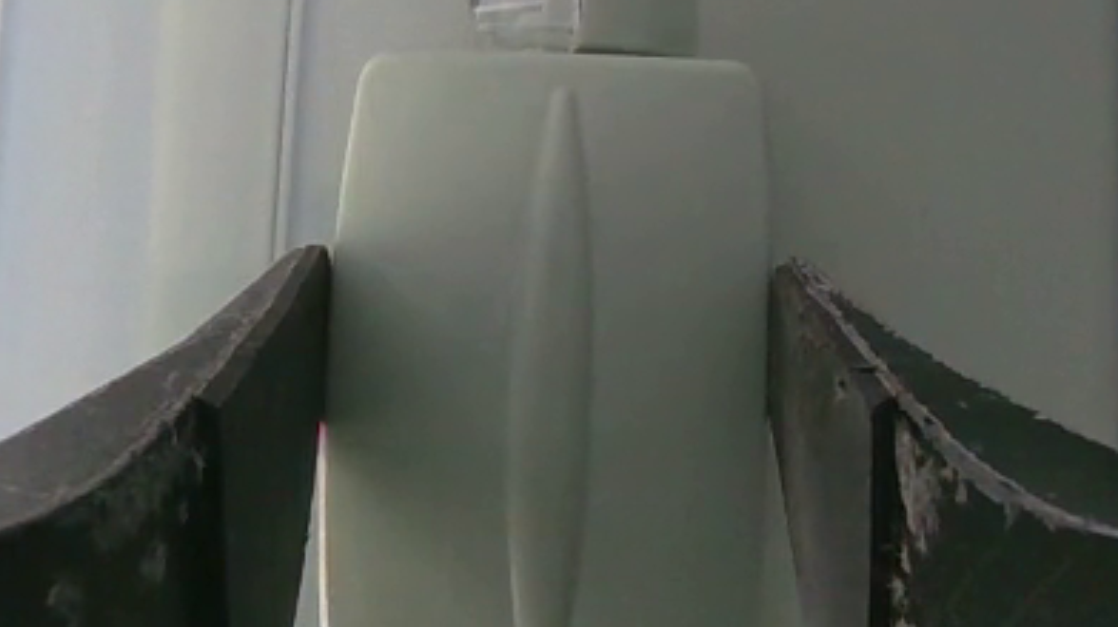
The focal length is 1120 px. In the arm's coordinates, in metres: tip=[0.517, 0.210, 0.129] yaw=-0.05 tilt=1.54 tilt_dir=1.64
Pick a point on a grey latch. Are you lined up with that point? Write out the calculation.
Grey latch: pixel (546, 431)
Going straight down, the gripper lands at: (547, 284)
Error right in the image ≈ -0.005 m
Error up in the image ≈ -0.018 m
Image right, in the arm's axes = (cos(yaw), sin(yaw)) = (cos(-0.05), sin(-0.05)) = (0.999, -0.050)
Image up, in the arm's axes = (-sin(yaw), cos(yaw)) = (0.050, 0.999)
Move = error right · image right + error up · image up = -0.005 · (0.999, -0.050) + (-0.018) · (0.050, 0.999) = (-0.006, -0.018) m
New position = tip + move = (0.517, 0.210) + (-0.006, -0.018) = (0.511, 0.192) m
Distance to move = √((-0.006)² + (-0.018)²) = 0.019 m
Lined up (within 0.02 m)? 0.019 < 0.02, so yes
